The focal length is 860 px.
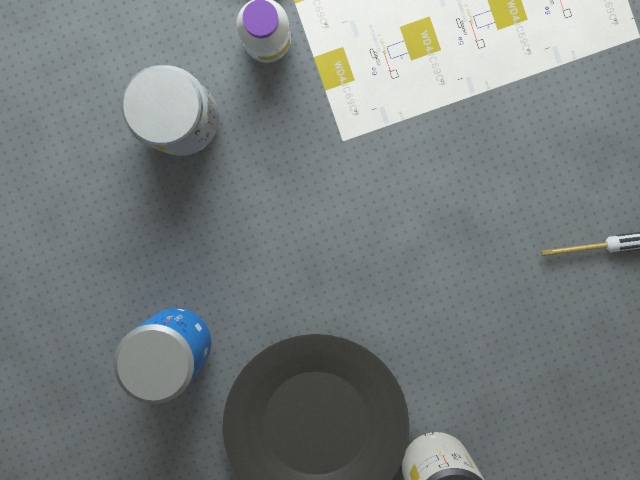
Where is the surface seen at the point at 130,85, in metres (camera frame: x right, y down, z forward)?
(-0.156, -0.127, 0.711)

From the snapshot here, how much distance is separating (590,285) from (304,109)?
320mm

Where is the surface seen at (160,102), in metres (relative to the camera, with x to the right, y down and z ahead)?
(-0.131, -0.113, 0.711)

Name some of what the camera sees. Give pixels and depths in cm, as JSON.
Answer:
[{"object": "bottle", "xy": [264, 30], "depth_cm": 72.5}, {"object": "can", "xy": [162, 355], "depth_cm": 70.6}]

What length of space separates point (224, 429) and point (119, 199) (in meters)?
0.239

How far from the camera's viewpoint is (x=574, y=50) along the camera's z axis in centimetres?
81.7

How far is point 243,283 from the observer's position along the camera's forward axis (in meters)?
0.826

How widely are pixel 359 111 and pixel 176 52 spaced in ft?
0.596

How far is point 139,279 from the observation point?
2.709ft

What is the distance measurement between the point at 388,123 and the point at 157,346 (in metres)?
0.302

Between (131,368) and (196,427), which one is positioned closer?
(131,368)

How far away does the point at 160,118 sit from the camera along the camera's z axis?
2.335 feet

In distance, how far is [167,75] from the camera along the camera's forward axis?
71.0cm

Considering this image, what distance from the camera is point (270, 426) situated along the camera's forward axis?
2.715 ft

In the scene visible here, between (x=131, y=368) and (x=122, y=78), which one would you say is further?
(x=122, y=78)

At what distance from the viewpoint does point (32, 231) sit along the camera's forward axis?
32.44 inches

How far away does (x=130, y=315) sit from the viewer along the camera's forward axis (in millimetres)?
827

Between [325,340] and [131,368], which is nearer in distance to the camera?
[131,368]
